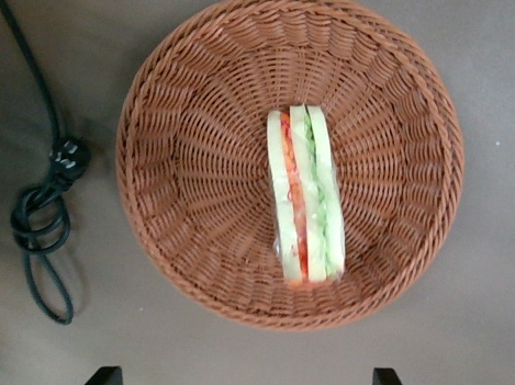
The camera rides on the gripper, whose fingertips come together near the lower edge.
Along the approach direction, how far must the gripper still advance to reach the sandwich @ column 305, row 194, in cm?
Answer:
17.4 centimetres
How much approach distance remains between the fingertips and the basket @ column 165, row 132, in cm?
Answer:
24.8 centimetres
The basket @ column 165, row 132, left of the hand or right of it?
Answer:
Left
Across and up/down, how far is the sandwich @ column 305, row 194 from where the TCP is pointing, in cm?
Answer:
Right by 3.1 centimetres; up by 5.7 centimetres
